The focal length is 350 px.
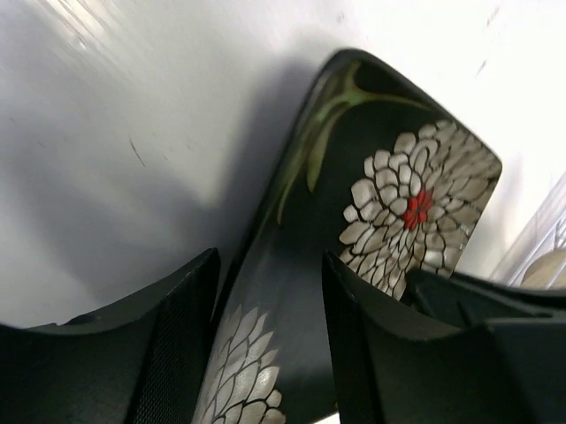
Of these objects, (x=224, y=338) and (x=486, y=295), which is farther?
(x=486, y=295)

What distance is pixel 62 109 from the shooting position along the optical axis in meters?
0.098

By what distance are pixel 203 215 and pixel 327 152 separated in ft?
0.182

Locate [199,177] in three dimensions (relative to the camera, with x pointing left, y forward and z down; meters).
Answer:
(0.031, 0.131, -0.014)

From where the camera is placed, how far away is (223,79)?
0.123 meters

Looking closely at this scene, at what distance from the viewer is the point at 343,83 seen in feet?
0.420

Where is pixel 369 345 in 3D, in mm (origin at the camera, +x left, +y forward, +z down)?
(-18, 73, 28)

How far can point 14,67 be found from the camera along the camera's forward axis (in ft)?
0.290

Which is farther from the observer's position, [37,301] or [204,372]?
[204,372]

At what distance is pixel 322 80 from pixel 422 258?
0.143 metres

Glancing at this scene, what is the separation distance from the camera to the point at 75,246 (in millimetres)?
113

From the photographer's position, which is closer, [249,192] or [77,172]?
[77,172]

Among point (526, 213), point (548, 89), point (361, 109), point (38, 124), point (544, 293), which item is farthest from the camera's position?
point (526, 213)

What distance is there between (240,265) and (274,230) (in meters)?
0.019

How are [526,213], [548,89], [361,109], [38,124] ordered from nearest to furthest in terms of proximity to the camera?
[38,124] < [361,109] < [548,89] < [526,213]

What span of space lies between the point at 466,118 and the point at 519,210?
0.199 meters

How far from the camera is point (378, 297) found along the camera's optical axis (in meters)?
0.095

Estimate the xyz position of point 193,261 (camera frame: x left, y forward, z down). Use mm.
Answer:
(32, 127, 17)

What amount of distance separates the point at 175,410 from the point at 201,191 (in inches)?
2.91

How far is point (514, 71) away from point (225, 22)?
229 millimetres

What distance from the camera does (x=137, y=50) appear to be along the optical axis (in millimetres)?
103

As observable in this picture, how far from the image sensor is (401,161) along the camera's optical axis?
0.551 ft

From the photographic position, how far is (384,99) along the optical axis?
144 mm

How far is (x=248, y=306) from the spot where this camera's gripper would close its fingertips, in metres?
0.023

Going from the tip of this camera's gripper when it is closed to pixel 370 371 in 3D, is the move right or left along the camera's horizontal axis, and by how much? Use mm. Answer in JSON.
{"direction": "right", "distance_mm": 24}

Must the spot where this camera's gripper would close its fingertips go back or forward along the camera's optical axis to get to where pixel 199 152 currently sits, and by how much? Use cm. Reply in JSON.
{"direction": "back", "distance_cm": 2.2}

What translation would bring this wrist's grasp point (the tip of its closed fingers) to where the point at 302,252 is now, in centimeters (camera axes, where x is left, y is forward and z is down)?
(-1.5, 0.3, -0.1)
